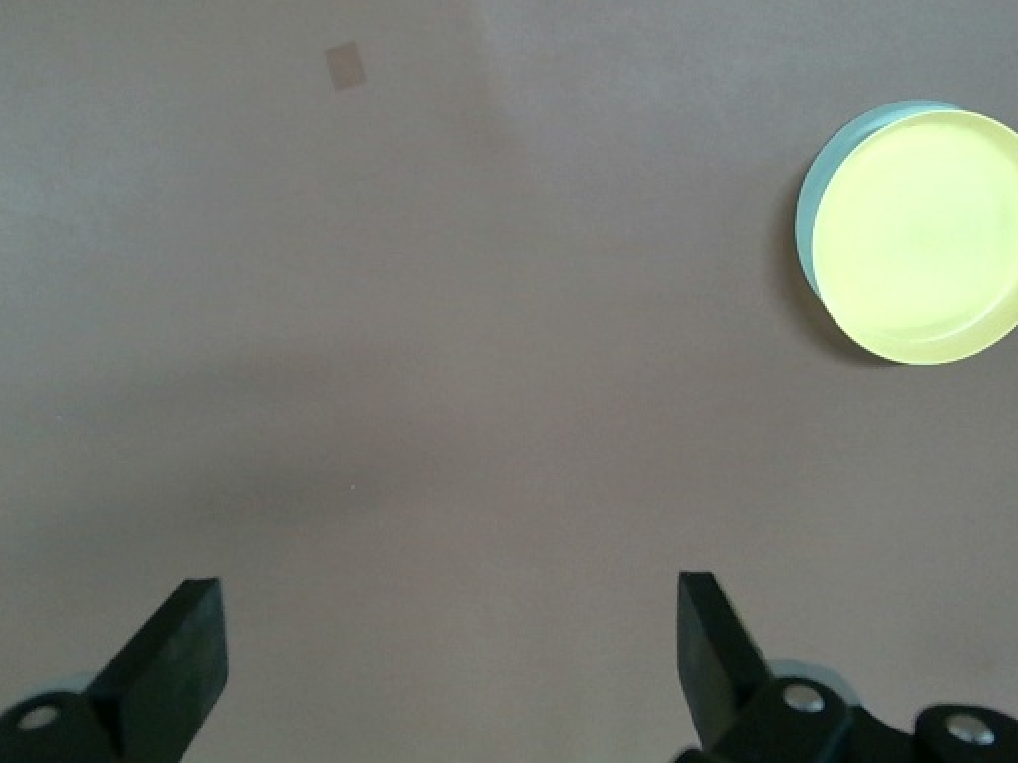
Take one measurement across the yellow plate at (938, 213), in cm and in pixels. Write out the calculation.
Actual size: about 18.9 cm
Opposite edges: (936, 111), (936, 363)
Size in pixels = 363 - 111 = 252 px
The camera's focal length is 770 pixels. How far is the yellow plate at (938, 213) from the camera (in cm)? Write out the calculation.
Distance from the camera = focal length * actual size / size in pixels = 770 * 18.9 / 252 = 57.7 cm
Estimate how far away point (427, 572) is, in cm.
61.2
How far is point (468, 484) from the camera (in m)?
0.602
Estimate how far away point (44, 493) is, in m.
0.591
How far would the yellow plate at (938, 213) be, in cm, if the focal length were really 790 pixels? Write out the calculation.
Distance from the camera = focal length * actual size / size in pixels = 790 * 18.9 / 252 = 59.2 cm
